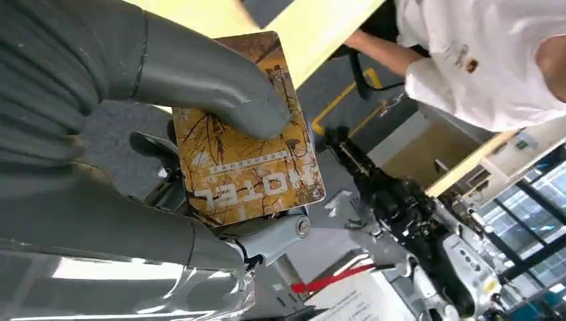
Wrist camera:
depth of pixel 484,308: 1.49 m
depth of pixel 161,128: 1.40 m
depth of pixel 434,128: 2.75 m
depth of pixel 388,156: 2.95 m
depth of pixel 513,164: 2.41 m
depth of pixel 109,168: 1.41 m
